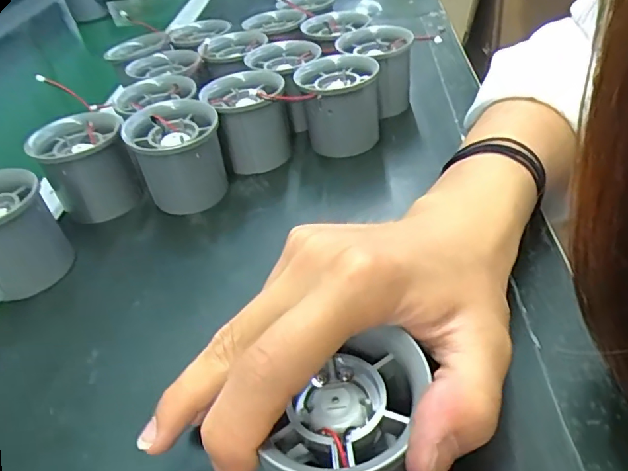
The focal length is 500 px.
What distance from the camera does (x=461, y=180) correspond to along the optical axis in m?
0.232

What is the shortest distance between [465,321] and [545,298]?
9.4 cm

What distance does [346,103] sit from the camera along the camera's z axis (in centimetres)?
31.5

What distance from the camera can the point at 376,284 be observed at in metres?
0.146

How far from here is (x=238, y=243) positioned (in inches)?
11.19

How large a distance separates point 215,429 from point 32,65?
1049 mm

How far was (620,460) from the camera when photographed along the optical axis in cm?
16.9

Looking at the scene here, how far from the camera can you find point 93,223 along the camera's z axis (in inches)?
12.55

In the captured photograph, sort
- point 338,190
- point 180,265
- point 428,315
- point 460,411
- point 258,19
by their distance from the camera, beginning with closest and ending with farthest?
point 460,411, point 428,315, point 180,265, point 338,190, point 258,19

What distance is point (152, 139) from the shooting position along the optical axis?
29.8 cm

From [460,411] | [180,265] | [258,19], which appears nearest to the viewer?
[460,411]

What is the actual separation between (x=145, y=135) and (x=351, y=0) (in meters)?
0.460

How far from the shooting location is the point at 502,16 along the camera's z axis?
0.453 metres

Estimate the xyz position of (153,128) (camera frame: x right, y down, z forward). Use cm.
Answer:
(-9.8, -6.5, 30.5)

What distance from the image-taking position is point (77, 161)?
288 mm

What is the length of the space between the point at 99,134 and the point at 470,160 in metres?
0.222

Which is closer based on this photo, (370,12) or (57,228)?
(57,228)

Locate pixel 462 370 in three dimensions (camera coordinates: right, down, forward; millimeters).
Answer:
(41, 38, 139)

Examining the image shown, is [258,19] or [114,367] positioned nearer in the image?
[114,367]

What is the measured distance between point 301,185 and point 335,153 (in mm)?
35

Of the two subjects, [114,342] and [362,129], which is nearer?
[114,342]

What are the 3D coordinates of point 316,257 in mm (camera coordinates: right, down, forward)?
(1, 7, 162)

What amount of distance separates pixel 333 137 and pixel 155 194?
120 millimetres
